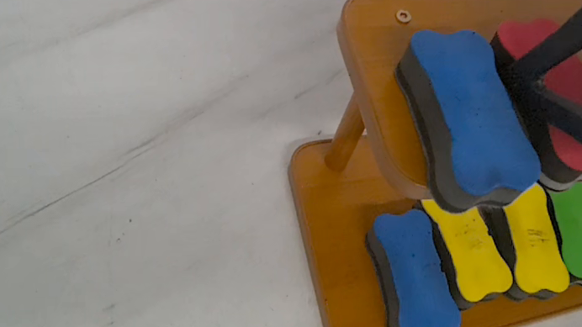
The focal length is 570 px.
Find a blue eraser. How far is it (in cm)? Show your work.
Position in the image: (425, 316)
Edges: (381, 284), (441, 267)
Span in pixels = √((441 - 381)² + (284 - 267)²) = 62 px
Real span ≈ 3.6 cm
Distance = focal length × real span / span in pixels = 570 × 3.6 / 62 = 33.1 cm
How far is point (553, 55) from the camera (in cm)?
21.0
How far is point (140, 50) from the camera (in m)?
0.384
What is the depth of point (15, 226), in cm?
30.8
